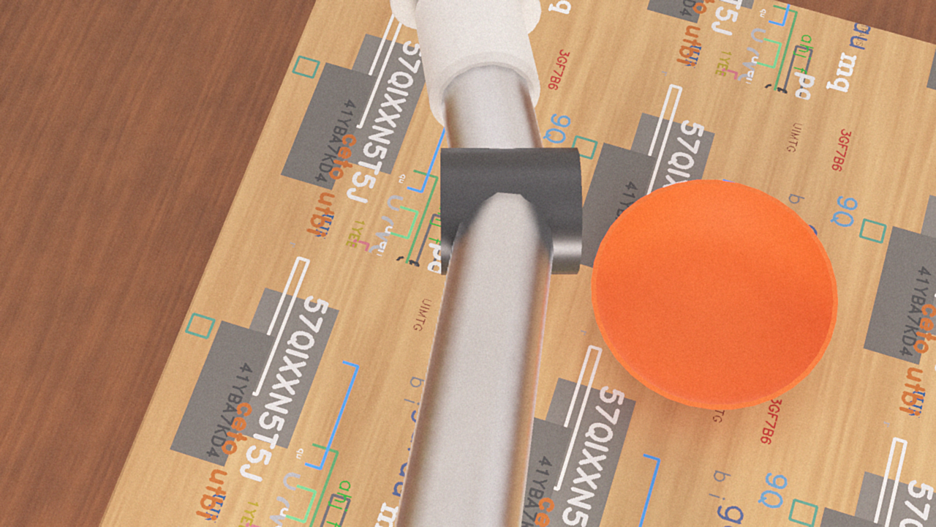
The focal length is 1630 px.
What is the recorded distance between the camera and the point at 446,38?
72.3cm

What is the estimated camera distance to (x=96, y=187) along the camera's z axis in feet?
5.88

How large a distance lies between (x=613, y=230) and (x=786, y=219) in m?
0.11

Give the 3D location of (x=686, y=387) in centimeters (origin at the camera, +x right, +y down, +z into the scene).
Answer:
(13.2, 7.5, 98.7)

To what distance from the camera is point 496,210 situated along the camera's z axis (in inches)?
25.31

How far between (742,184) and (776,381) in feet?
0.41

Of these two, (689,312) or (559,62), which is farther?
(559,62)

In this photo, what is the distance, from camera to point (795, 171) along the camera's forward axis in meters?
1.06

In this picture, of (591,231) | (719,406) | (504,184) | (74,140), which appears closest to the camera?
(504,184)

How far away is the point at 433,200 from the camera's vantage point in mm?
1051

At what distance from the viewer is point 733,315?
1017 mm

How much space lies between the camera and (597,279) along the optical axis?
3.246ft

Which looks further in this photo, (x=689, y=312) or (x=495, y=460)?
(x=689, y=312)

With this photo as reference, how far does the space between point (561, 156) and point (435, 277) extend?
0.37m

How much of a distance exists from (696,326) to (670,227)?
0.213 ft

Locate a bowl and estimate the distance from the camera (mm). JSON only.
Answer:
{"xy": [714, 294], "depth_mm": 1023}

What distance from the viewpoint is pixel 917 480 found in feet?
3.22

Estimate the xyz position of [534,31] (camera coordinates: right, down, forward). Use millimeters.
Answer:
(45, -156, 1099)
